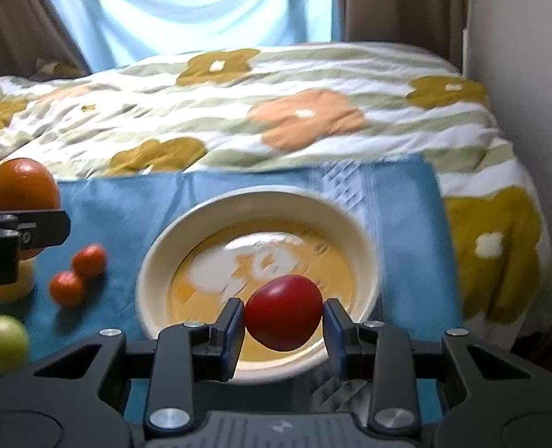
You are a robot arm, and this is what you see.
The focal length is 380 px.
- the spot at pixel (292,403) depth: 25.7 centimeters
- the spot at pixel (119,220) vs the spot at pixel (392,45) closest: the spot at pixel (119,220)
- distance from camera to the spot at pixel (119,110): 109.4 centimeters
- the spot at pixel (540,111)/the spot at pixel (357,165) farther from lens: the spot at pixel (540,111)
- depth reading for the spot at pixel (346,114): 90.2 centimeters
- the spot at pixel (540,111) distance from the spot at pixel (292,403): 98.4 centimeters
